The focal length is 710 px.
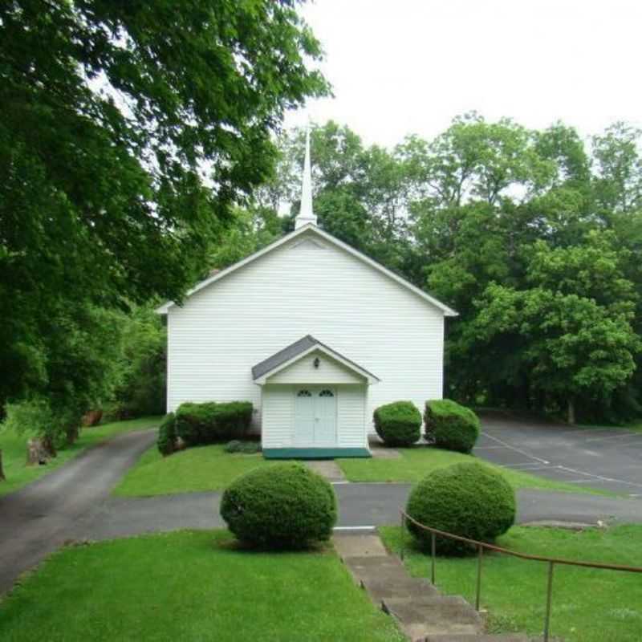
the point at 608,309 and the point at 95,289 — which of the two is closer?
the point at 95,289

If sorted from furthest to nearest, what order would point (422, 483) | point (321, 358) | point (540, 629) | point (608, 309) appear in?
point (608, 309) → point (321, 358) → point (422, 483) → point (540, 629)

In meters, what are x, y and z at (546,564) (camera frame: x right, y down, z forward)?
(3.94, 4.26, 12.41)

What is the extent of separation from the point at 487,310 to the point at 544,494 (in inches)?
919

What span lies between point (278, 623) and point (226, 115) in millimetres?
6181

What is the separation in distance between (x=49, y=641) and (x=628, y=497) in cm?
1634

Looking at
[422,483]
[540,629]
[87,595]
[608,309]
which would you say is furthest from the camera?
[608,309]

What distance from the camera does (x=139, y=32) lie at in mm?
7418

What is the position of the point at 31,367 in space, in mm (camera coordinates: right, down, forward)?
(-6170, 1001, 15117)

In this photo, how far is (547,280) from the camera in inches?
1635

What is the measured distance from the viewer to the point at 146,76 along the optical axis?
8156mm

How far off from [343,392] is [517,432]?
526 inches

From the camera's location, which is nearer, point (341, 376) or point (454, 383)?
point (341, 376)

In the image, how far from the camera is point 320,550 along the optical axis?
13.0m

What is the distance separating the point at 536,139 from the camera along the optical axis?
5169 centimetres

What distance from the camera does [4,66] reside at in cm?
739

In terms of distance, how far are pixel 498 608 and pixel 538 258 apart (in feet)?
114

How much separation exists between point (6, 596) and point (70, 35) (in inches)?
318

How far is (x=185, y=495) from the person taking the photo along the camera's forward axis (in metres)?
19.5

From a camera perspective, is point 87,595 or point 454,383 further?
point 454,383

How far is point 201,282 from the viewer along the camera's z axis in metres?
28.8

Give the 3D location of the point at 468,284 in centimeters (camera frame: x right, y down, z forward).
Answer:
(948, -235, 4562)

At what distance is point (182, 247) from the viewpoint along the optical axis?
10406 millimetres
